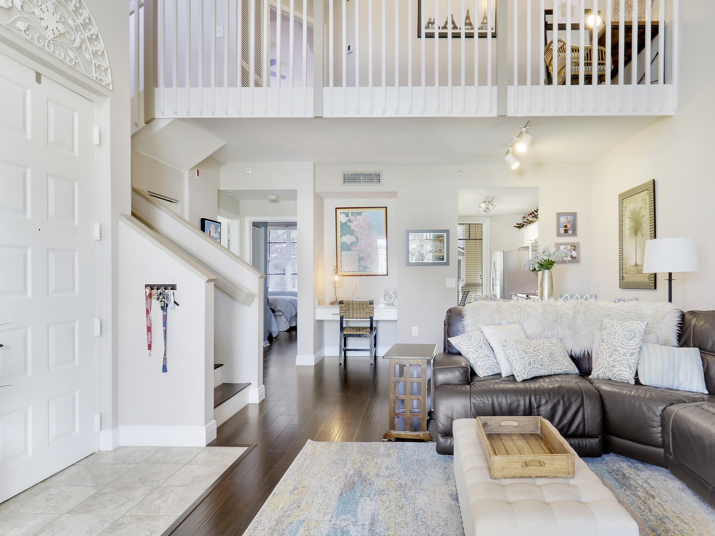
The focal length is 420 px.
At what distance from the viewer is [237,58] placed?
3.82 meters

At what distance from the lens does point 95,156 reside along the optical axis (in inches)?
120

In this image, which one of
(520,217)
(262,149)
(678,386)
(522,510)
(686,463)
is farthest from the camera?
(520,217)

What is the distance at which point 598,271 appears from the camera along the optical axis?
4943 mm

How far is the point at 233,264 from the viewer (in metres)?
3.95

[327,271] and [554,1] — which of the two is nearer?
[554,1]

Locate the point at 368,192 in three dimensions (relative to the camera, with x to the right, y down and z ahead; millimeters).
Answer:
(175, -1011, 5747)

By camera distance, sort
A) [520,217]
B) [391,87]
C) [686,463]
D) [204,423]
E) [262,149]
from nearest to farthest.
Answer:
[686,463] → [204,423] → [391,87] → [262,149] → [520,217]

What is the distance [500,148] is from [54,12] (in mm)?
3946

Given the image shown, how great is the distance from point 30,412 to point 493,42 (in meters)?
5.41

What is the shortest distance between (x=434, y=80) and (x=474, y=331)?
325 centimetres

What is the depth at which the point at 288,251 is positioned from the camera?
1008 cm

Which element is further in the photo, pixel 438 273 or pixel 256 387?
pixel 438 273

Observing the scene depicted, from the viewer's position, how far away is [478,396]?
8.49ft

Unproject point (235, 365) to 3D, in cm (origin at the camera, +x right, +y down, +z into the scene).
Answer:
(-112, 93, 412)

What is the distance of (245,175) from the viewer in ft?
18.6

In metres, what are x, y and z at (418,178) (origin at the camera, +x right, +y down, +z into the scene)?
(0.84, -1.19, 5.62)

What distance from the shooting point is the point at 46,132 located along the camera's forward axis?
8.75 ft

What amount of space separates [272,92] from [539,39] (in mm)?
3635

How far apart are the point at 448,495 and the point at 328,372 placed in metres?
3.11

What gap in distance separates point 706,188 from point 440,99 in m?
2.22

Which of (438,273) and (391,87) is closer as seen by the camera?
(391,87)

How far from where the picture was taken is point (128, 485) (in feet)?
8.18
